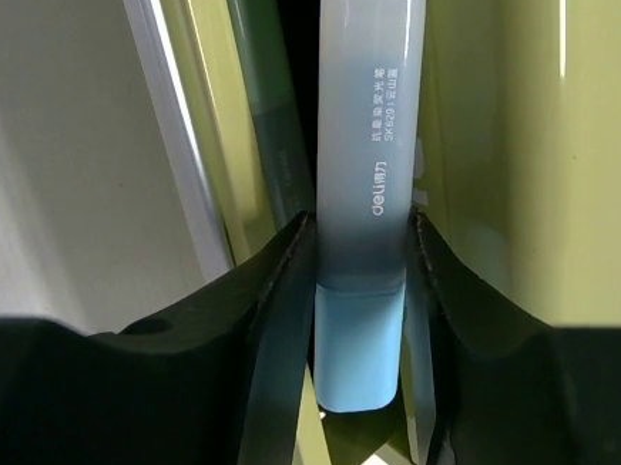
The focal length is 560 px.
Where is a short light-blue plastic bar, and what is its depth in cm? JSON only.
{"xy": [368, 239], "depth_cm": 13.6}
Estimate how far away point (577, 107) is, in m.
0.13
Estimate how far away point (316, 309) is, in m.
0.14
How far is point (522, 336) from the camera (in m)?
0.07
